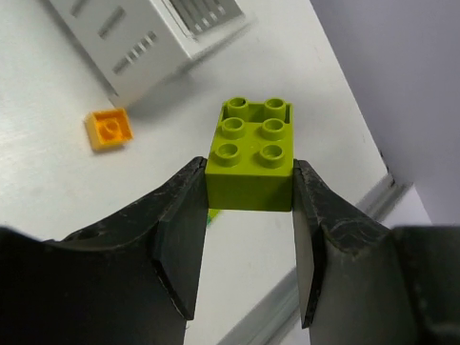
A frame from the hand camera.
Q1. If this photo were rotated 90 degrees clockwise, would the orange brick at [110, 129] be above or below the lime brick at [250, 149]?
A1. above

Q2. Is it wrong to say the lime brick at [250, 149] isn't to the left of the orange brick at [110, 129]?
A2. no

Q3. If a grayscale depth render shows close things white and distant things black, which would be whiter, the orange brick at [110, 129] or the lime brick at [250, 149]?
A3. the lime brick

